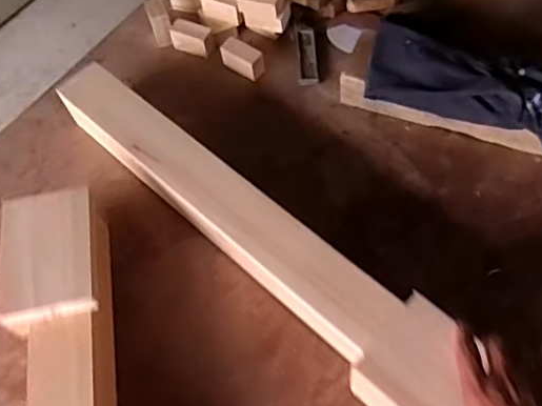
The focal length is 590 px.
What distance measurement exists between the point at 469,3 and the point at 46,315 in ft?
2.712

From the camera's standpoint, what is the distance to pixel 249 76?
0.943 meters

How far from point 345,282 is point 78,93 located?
0.478m

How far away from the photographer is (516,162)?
82.7cm

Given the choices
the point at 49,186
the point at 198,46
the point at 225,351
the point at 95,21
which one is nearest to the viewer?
the point at 225,351

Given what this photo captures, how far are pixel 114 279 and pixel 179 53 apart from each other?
41.2 cm

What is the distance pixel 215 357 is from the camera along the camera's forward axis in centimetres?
73.6

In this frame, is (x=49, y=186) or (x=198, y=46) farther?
(x=198, y=46)

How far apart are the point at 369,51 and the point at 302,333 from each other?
42.6 cm

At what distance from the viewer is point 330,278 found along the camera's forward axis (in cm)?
66.8

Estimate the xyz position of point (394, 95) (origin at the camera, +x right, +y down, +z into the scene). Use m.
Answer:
(0.178, -0.155, 0.845)

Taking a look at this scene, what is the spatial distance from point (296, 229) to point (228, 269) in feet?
0.451

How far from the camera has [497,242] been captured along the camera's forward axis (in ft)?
2.458

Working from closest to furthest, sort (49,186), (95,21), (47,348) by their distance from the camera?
1. (47,348)
2. (49,186)
3. (95,21)

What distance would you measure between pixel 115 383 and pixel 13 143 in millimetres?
435

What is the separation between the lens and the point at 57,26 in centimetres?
237.8

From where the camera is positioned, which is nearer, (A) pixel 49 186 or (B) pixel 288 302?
(B) pixel 288 302

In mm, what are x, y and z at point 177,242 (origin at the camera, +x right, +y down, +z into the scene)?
(-129, 55, 818)

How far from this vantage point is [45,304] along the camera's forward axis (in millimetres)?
681

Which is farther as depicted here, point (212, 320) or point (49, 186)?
point (49, 186)

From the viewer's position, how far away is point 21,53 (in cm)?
230.8

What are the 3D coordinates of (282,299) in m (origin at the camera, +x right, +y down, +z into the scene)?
(0.015, 0.123, 0.750)

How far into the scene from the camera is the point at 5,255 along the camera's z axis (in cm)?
71.1
